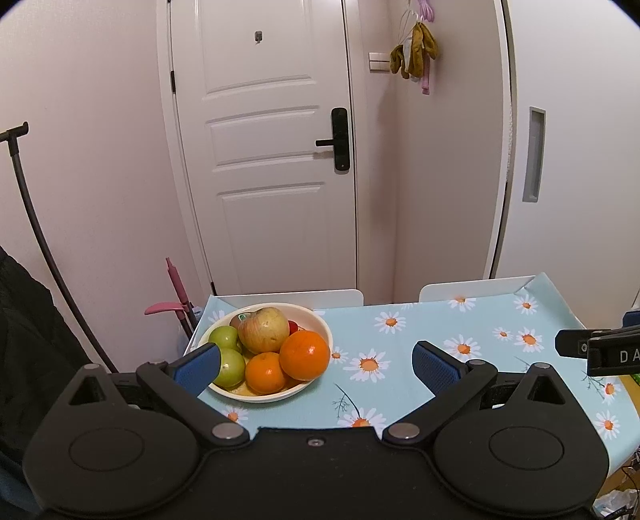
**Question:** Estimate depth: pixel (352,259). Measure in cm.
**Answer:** 146.6 centimeters

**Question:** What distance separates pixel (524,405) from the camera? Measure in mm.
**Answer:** 60 millimeters

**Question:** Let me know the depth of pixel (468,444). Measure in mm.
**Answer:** 51 millimeters

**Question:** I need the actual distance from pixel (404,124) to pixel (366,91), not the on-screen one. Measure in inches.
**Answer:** 9.0 inches

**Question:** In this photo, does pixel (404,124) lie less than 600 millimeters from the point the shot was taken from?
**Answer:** no

